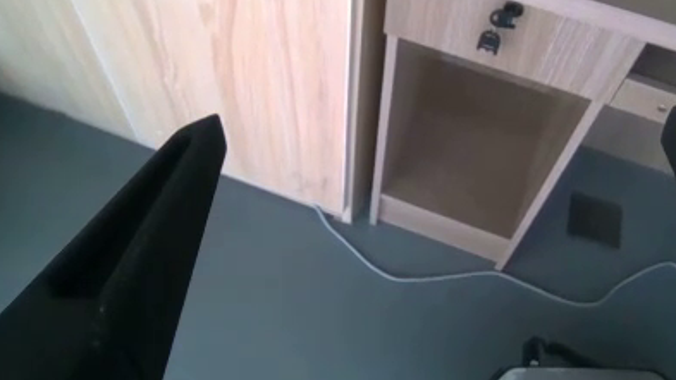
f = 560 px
Of pixel x=575, y=126 and the open cubby at x=475, y=153, the one nearer the lens is pixel x=575, y=126.
The actual distance between the open cubby at x=475, y=153 and pixel x=52, y=104 is close to 88.4 centimeters.
Pixel x=281, y=172 lies at roughly 108.4 centimeters from the camera.
The distance from the camera to pixel x=52, y=104 is 122.3 centimeters.
The distance from the camera to pixel x=389, y=160 is 105.7 centimeters.
The picture puts pixel x=530, y=274 at a depth of 115.6 centimeters.
Pixel x=491, y=336 appears at a camera distance of 109.6 centimeters.
